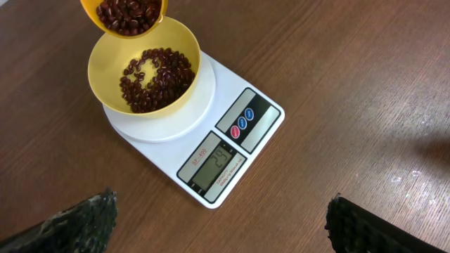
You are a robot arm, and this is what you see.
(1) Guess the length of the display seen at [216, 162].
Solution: Roughly 5.2 centimetres at its longest.
